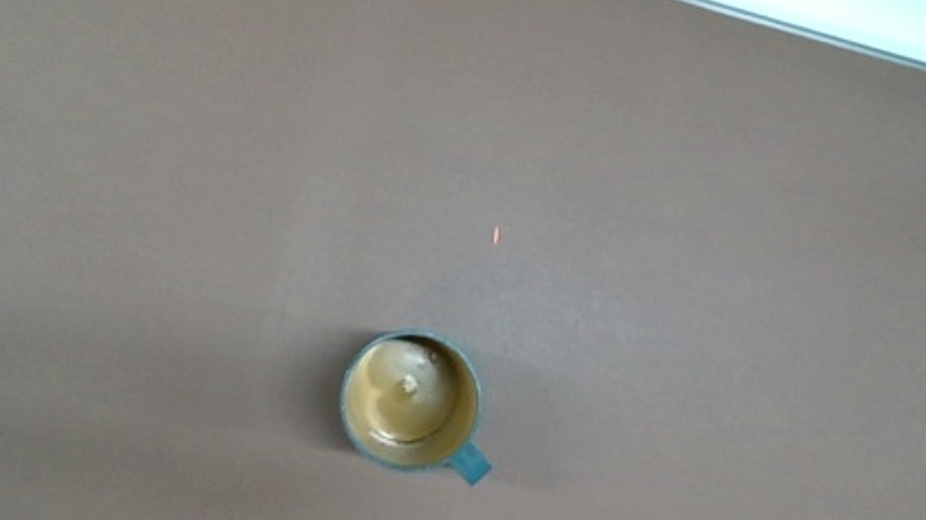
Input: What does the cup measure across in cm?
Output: 9.2
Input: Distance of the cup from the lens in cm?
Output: 58.1
